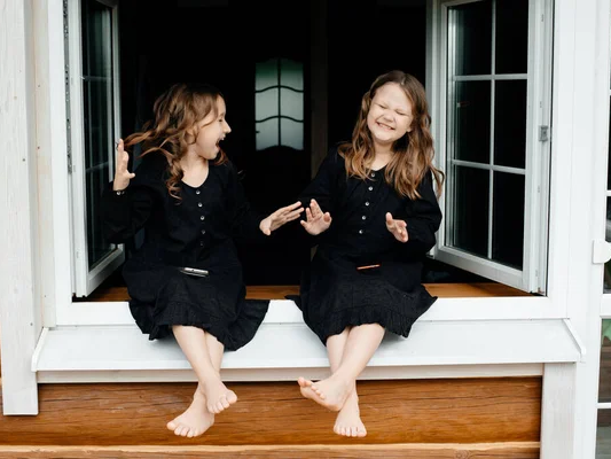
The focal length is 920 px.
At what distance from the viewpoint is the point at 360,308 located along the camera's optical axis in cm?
285

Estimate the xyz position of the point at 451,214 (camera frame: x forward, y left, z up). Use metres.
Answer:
(3.84, -0.61, 0.06)

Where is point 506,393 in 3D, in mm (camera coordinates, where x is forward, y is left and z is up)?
(3094, -676, -551)

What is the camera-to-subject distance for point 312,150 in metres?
6.86

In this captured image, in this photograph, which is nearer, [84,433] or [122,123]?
[84,433]

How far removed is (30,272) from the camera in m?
2.91

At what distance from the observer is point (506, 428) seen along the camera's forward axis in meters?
3.12

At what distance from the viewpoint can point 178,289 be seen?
286 centimetres

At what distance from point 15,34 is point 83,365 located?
105 centimetres

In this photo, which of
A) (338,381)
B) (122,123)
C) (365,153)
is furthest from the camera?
(122,123)

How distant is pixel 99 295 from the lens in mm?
3319

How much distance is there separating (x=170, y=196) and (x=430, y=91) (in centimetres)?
138

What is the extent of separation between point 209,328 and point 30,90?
3.08 ft

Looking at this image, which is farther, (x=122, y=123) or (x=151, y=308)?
(x=122, y=123)

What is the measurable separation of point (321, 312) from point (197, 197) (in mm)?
582

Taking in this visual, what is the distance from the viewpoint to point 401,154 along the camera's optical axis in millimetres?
3204

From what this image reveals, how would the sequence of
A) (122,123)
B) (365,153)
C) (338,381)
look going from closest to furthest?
(338,381)
(365,153)
(122,123)

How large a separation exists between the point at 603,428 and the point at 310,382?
128cm

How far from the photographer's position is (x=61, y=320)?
305 centimetres

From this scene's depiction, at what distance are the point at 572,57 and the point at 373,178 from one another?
2.52ft

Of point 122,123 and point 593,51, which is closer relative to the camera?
point 593,51

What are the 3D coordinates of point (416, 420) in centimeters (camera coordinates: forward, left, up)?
(309, -37, -64)

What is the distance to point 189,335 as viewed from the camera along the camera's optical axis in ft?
9.14
